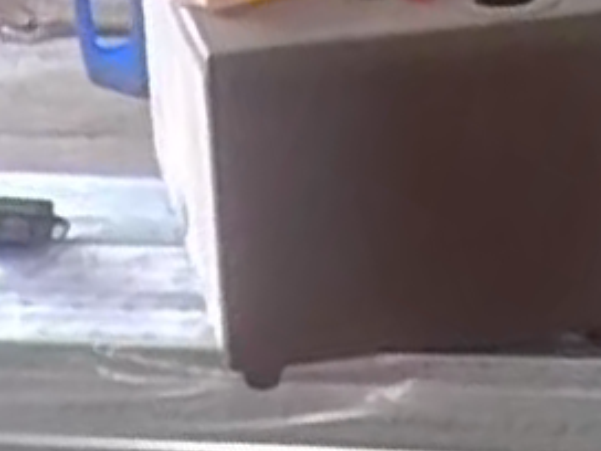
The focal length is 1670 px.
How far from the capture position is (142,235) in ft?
4.024

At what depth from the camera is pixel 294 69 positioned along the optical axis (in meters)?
0.991

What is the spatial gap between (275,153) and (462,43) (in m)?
0.129

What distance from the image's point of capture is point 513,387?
1063 mm

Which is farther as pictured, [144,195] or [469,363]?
[144,195]

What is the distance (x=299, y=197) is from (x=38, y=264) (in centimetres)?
22.6

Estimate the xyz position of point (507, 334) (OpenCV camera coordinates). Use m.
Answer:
(0.131, 0.070, 1.087)

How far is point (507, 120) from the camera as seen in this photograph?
1012 mm

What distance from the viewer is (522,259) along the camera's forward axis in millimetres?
1063

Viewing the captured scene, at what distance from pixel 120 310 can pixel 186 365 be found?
0.284 ft

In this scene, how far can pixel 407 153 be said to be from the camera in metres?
1.021

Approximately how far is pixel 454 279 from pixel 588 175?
106 millimetres

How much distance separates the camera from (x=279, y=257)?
1.044 meters

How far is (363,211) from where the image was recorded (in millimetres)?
1037

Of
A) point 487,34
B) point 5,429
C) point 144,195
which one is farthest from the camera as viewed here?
point 144,195

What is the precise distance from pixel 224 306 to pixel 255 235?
5.1cm

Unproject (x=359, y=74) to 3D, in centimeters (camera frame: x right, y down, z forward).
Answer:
(3.4, -8.9, 99.0)

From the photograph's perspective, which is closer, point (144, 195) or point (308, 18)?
point (308, 18)

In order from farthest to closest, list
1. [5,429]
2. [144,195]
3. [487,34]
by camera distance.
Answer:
[144,195], [5,429], [487,34]

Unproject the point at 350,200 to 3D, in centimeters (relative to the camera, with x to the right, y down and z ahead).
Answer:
(3.0, -1.6, 103.3)

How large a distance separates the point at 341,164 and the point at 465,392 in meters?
0.165

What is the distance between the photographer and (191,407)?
1.067 m
